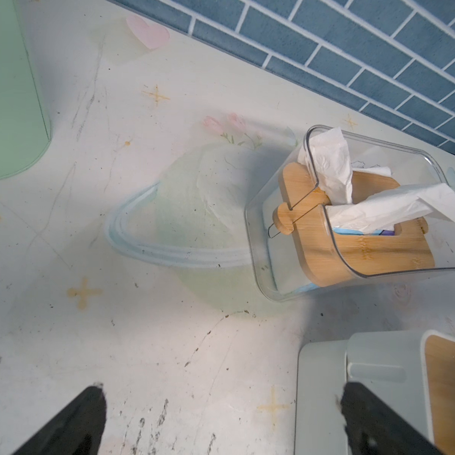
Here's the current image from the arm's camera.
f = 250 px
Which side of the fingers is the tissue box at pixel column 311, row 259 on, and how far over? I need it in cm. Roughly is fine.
right: 7
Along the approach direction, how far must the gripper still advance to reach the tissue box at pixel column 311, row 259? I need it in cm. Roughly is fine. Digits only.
11
